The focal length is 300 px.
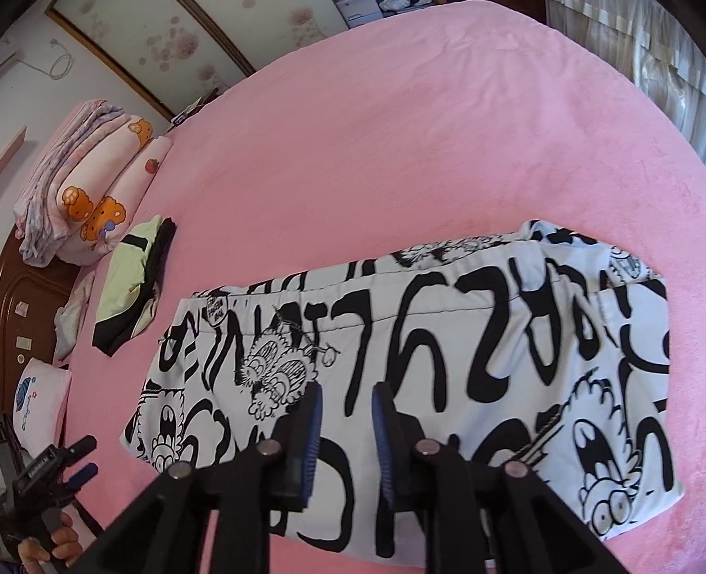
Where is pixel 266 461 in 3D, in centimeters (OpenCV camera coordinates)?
(-2.4, 4.8, 6.8)

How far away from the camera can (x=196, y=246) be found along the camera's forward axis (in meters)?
0.500

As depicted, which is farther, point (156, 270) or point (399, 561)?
point (156, 270)

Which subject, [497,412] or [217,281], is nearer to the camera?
[497,412]

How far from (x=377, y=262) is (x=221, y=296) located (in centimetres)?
20.6

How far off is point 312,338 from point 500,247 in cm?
19.0

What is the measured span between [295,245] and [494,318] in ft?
0.848

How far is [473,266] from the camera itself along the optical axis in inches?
8.97

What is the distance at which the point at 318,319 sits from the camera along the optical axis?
281mm

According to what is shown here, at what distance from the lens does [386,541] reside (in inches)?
5.97

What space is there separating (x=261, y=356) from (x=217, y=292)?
0.127 metres

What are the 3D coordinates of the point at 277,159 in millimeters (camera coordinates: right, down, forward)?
(-141, -244, 509)

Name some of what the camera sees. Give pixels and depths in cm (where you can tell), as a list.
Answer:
- pink bed sheet (393, 141): 38.9 cm
- wooden headboard (13, 310)

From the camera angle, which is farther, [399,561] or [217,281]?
[217,281]

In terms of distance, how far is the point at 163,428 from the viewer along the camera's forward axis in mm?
310

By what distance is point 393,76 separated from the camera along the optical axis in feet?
1.637

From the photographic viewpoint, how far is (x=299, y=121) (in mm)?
556

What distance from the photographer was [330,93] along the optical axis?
0.568 m
